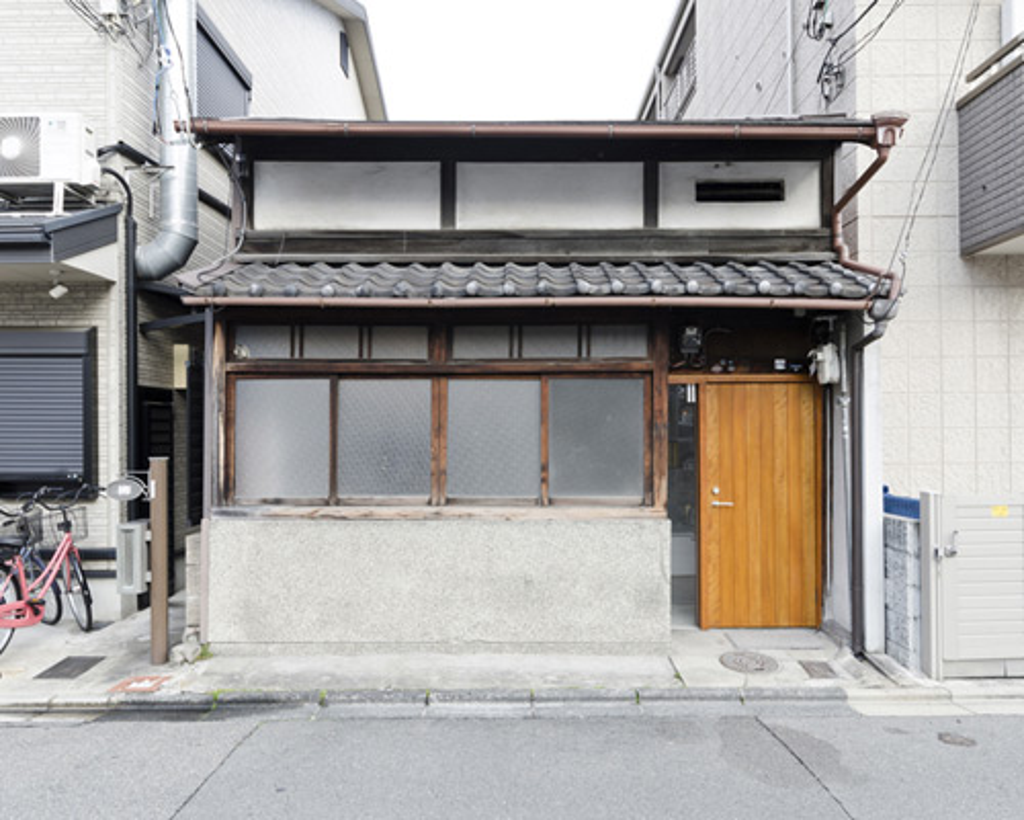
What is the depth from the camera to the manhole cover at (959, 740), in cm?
444.9
